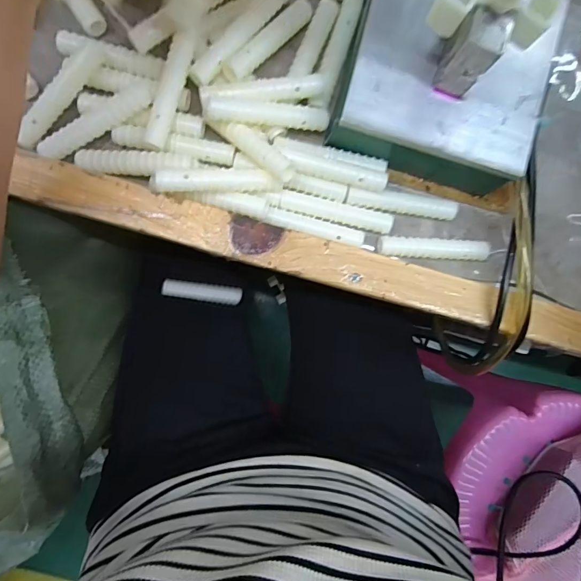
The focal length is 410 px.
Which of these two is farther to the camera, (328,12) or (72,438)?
(72,438)

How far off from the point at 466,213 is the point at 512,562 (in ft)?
1.462

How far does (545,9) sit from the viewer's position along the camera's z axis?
0.209 m

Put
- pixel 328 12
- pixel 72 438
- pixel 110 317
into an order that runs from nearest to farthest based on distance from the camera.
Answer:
pixel 328 12
pixel 72 438
pixel 110 317

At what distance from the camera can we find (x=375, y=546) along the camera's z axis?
10.26 inches

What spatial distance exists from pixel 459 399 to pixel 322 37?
1.843ft

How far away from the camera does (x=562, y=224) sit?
1.019 feet

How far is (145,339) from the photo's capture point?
1.442 feet

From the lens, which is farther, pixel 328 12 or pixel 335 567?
pixel 328 12

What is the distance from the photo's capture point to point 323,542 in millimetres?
253

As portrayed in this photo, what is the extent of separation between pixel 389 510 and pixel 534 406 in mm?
329

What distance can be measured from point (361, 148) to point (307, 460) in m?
0.279

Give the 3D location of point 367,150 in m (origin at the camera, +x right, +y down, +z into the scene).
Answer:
(0.054, -0.098, 0.287)

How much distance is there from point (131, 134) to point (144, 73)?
4.3 centimetres

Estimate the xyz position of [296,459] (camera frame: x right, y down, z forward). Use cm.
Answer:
(0.7, 16.2, 38.1)

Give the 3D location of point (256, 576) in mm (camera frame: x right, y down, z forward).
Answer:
(-18, 157, 218)

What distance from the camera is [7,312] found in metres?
0.353

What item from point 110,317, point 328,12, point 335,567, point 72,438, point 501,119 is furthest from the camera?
point 110,317

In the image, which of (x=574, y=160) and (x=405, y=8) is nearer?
(x=405, y=8)

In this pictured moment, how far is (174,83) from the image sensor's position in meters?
0.268

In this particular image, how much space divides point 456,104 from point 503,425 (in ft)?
1.486

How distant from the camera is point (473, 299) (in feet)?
0.919

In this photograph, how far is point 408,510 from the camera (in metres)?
0.343
